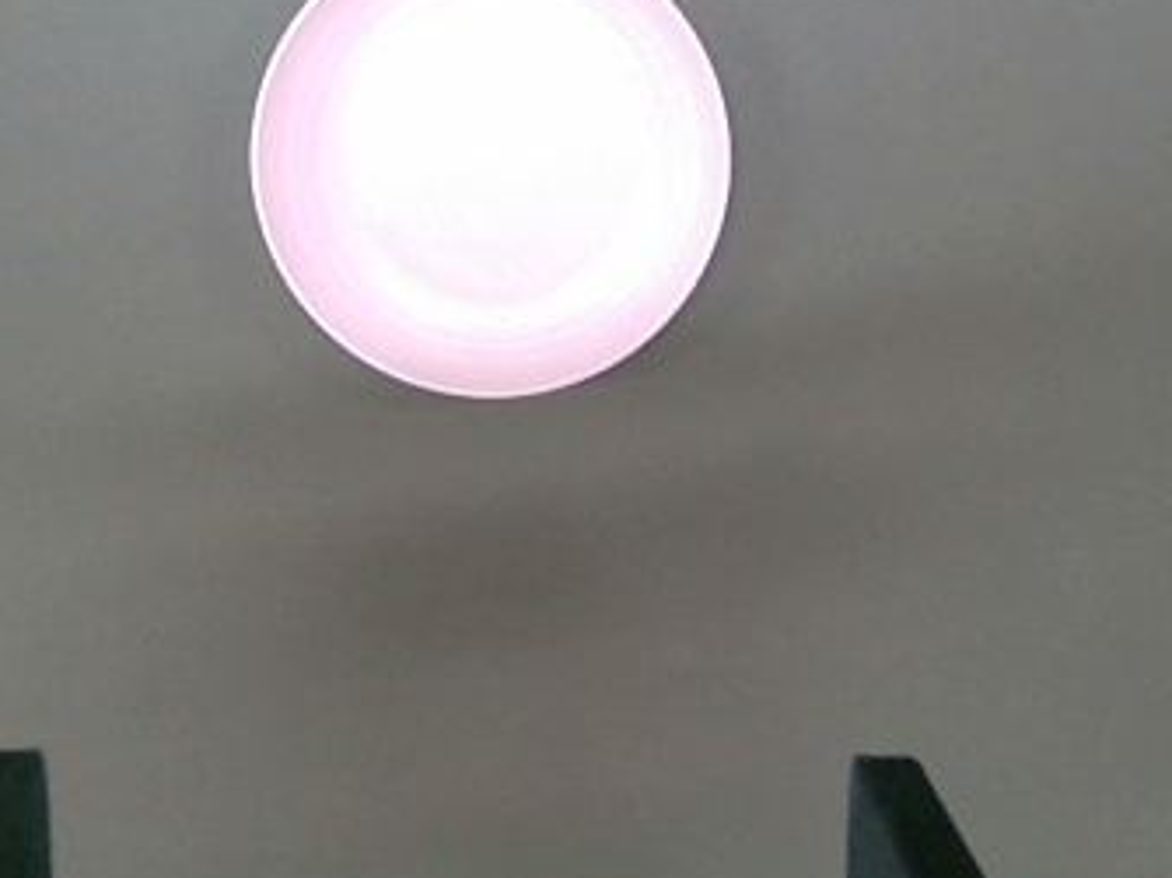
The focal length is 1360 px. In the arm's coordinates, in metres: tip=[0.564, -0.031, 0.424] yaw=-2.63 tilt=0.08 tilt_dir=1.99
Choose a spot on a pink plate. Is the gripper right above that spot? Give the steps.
Pink plate: at (495, 134)
Where the gripper would land: (523, 251)
Error right in the image ≈ -0.012 m
Error up in the image ≈ 0.050 m
Image right, in the arm's axes = (cos(yaw), sin(yaw)) = (cos(-2.63), sin(-2.63)) = (-0.872, -0.490)
Image up, in the arm's axes = (-sin(yaw), cos(yaw)) = (0.490, -0.872)
Move = error right × image right + error up × image up = -0.012 × (-0.872, -0.490) + 0.050 × (0.490, -0.872) = (0.035, -0.038) m
Target = tip + move = (0.564, -0.031) + (0.035, -0.038) = (0.599, -0.069) m
Length of the move = √(0.035² + (-0.038)²) = 0.052 m
Lined up (within 0.02 m)? 0.052 ≥ 0.02, so no
